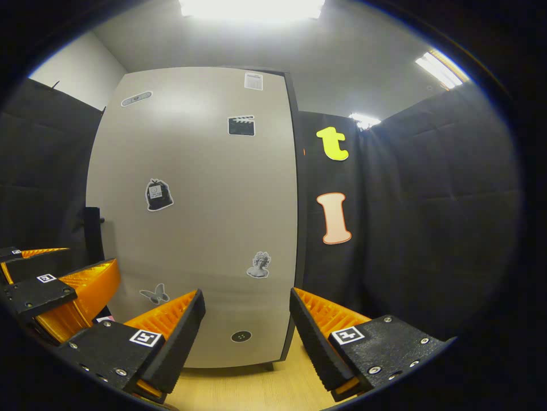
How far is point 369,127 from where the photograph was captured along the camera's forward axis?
1.04 metres

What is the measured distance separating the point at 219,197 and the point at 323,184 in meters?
0.81

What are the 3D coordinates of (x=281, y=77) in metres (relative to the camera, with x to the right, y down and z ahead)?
(0.034, -0.324, 0.313)

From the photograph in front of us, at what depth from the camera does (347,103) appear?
1.22m

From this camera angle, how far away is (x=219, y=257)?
0.23 meters

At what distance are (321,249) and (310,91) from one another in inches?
52.57

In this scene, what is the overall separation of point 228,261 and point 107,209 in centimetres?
19.1

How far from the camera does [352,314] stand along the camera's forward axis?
3.59 inches

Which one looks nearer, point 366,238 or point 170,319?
point 170,319

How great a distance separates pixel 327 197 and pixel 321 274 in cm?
45.1

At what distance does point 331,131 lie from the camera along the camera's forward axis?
42.76 inches

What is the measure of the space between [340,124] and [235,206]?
1.21 m

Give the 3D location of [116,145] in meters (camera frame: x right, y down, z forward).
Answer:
(-0.219, -0.102, 0.173)

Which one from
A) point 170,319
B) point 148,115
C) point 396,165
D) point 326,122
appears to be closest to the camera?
point 170,319

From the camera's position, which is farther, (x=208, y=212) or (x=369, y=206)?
(x=369, y=206)

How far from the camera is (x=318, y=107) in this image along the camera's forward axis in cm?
114.9

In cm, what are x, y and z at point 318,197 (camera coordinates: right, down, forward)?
(23.6, -4.9, 93.1)

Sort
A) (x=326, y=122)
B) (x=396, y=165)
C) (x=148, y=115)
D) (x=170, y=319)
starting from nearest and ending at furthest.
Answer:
1. (x=170, y=319)
2. (x=148, y=115)
3. (x=396, y=165)
4. (x=326, y=122)

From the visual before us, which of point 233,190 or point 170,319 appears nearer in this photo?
point 170,319

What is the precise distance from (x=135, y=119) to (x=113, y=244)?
0.695 feet

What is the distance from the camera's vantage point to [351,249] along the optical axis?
0.88 metres

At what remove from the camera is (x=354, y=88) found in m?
1.22

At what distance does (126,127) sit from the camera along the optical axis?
0.588 ft
